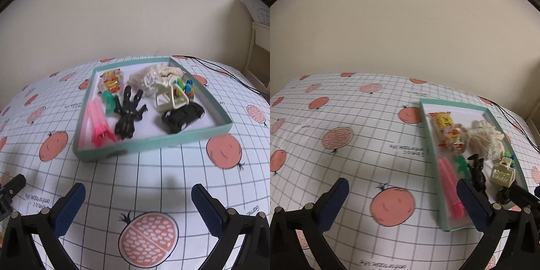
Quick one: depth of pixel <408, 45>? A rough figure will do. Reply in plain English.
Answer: Its depth is about 41 cm.
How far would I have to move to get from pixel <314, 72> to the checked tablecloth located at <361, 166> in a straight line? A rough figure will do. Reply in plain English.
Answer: That's roughly 65 cm.
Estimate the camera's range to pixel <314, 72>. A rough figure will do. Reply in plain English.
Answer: 51 cm from the camera.
